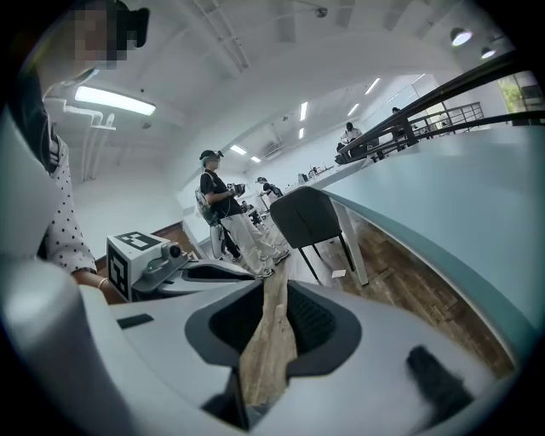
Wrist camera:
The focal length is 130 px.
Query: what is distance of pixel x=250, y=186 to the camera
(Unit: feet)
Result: Roughly 18.4 feet from the viewpoint.
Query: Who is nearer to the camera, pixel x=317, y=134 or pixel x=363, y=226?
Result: Pixel x=363, y=226 is nearer the lens.
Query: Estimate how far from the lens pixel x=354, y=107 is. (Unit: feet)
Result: 13.2 feet or so.
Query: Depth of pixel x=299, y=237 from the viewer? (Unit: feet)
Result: It's roughly 3.0 feet from the lens.
